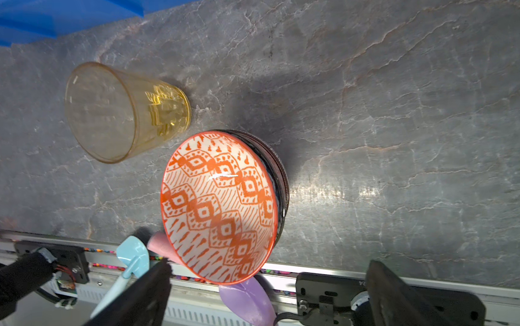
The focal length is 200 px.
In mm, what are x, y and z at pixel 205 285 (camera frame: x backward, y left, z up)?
(-336, 85, -183)

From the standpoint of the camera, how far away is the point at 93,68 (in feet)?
0.583

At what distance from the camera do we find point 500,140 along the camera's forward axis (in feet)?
0.568

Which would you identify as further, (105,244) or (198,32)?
(105,244)

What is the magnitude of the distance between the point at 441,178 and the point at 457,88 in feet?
0.261

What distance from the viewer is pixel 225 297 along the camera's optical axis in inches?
12.31

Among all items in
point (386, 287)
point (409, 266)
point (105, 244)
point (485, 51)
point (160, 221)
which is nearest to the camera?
point (386, 287)

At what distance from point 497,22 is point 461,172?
121 millimetres

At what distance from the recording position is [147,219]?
33.6 centimetres

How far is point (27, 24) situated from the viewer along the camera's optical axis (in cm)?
24.8

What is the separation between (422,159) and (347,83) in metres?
0.103

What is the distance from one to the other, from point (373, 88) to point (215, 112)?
177 millimetres

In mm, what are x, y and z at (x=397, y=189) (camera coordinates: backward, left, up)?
(-210, -145, -26)

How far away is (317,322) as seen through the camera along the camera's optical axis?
26.9 centimetres

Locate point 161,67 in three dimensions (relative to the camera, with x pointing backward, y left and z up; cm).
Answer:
(-26.0, 12.4, 11.3)

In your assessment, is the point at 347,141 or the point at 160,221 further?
the point at 160,221

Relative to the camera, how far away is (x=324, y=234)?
24.7 centimetres

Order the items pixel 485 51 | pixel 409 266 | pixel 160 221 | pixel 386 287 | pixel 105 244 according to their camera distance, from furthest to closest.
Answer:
1. pixel 105 244
2. pixel 160 221
3. pixel 409 266
4. pixel 485 51
5. pixel 386 287

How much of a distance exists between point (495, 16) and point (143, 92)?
0.303 meters

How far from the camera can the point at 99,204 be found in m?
0.362

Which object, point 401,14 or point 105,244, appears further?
point 105,244

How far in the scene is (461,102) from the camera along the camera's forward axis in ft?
0.574

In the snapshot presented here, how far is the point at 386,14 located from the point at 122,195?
0.413 meters
